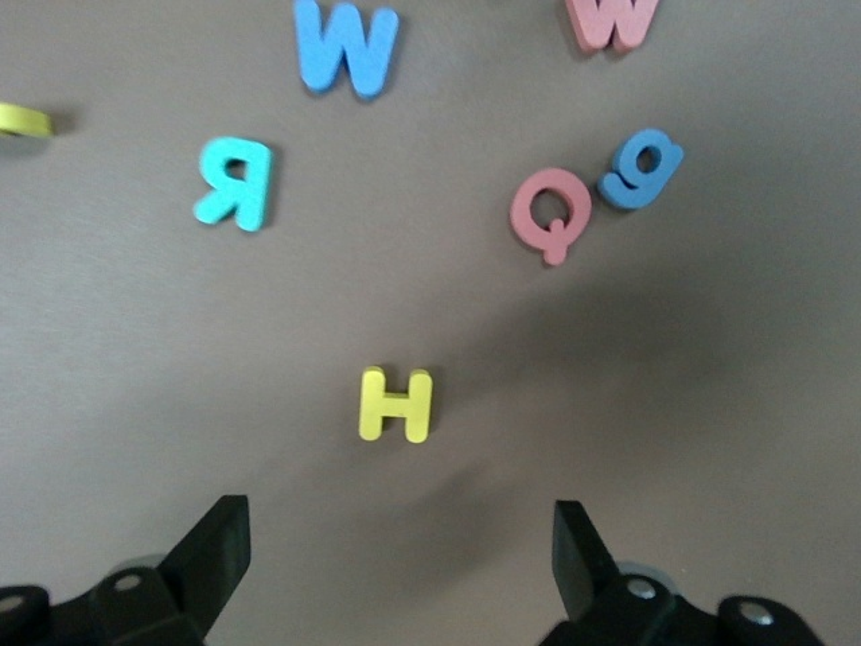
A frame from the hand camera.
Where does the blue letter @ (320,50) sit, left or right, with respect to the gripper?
Left.
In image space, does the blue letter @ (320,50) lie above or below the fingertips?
Above.
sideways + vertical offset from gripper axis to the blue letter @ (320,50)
Left: 32 millimeters; up: 163 millimeters.
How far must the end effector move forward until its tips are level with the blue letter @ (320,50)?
45 millimeters.
